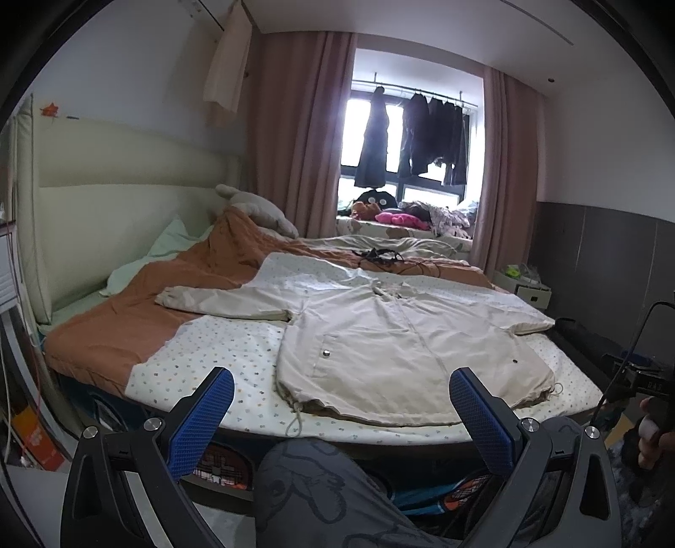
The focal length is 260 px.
What's the range from the camera to pixel (147, 149)?
~0.83 m
What's the range from the camera to pixel (183, 251)?
~1.03 m
What's the range from the camera to pixel (414, 412)?
~0.37 m
What's the range from the camera to pixel (437, 184)?
~2.66 m
What's the range from the camera to pixel (423, 142)?
~2.04 m
What's the range from the camera to pixel (499, 116)?
~1.50 m
